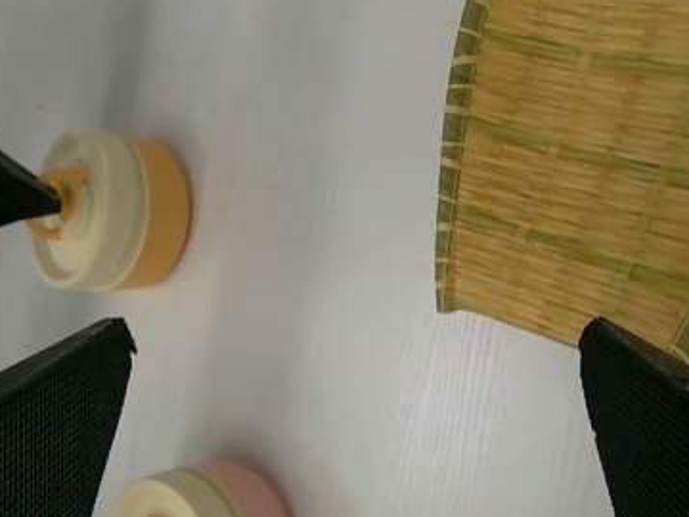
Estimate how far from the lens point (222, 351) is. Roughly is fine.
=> About 52 cm.
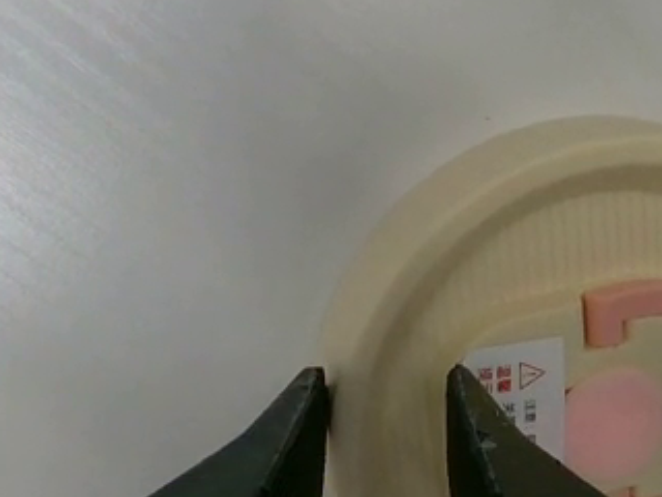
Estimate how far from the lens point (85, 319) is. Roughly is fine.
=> About 15 cm.
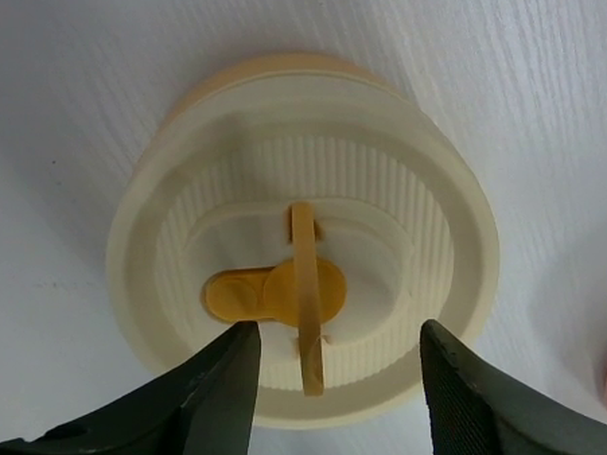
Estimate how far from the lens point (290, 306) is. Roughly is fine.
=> About 15 cm.
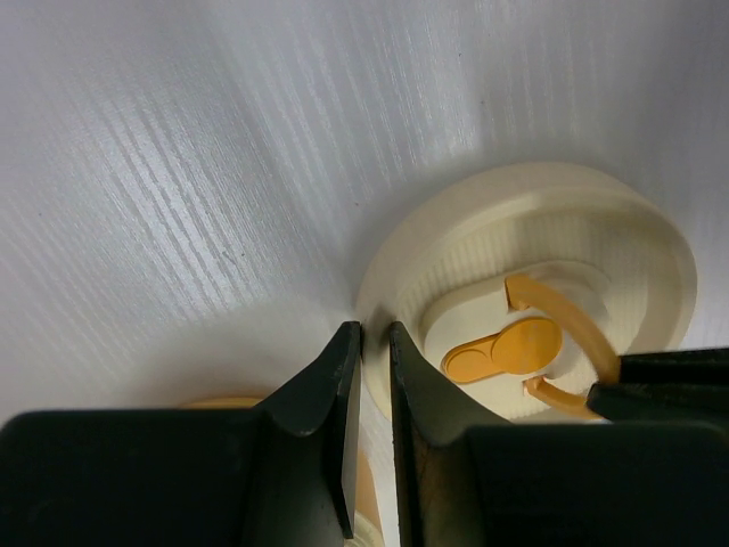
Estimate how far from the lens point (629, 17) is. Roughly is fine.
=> About 11 cm.
